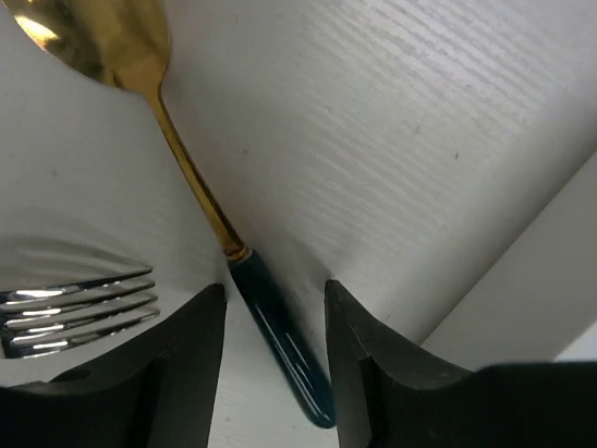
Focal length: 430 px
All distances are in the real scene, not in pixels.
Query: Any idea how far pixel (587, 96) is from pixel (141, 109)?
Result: 12.7 cm.
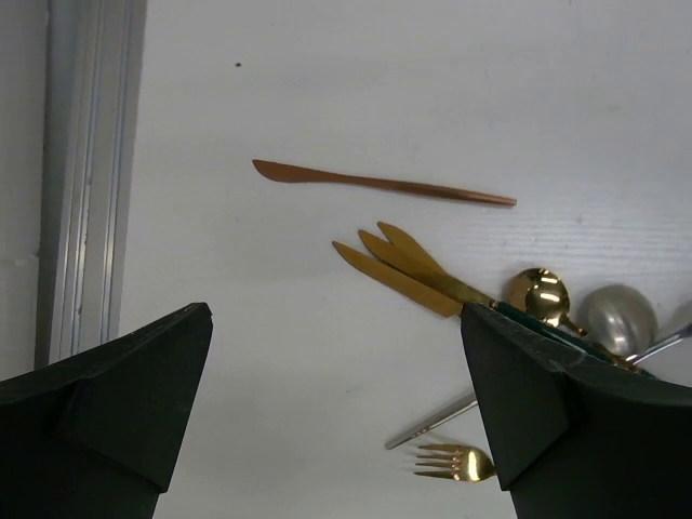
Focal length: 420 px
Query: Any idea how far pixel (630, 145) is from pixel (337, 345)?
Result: 26.2 cm.
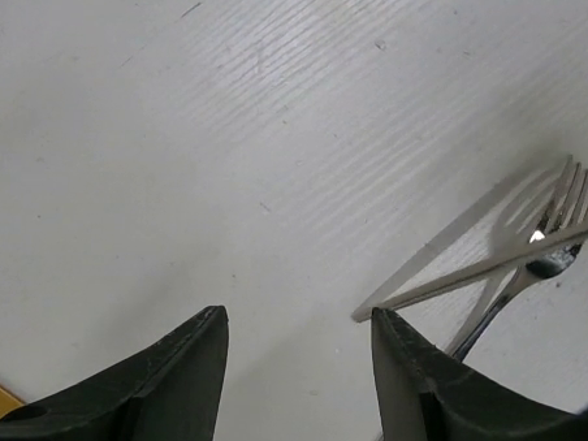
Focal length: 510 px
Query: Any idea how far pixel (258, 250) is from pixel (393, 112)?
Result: 8.7 cm.
